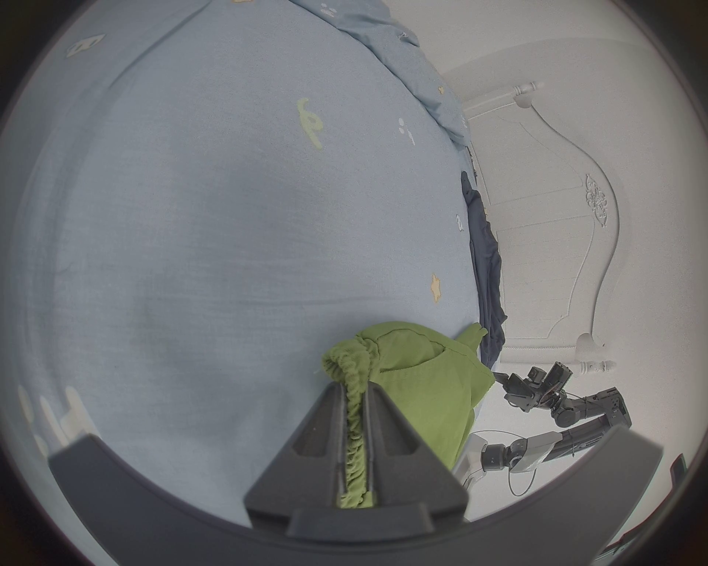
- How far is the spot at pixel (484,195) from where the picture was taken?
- 76.8 cm
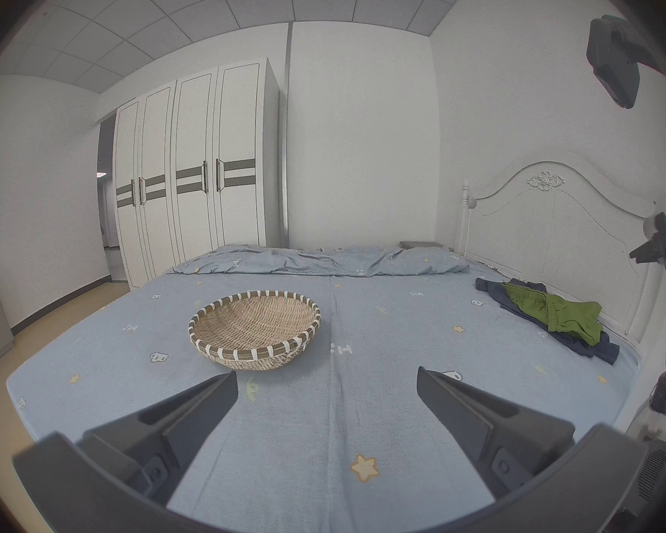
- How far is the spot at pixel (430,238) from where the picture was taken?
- 198.8 cm
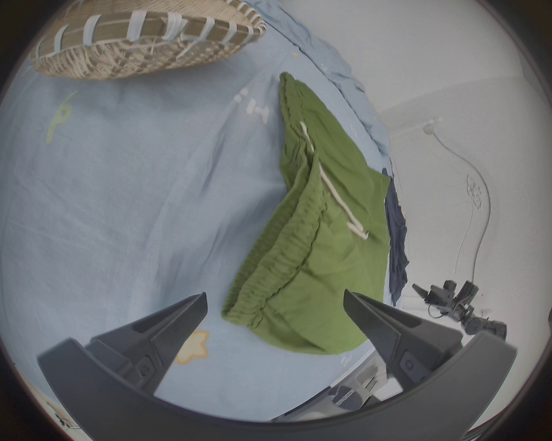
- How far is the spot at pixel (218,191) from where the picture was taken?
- 12.0 cm
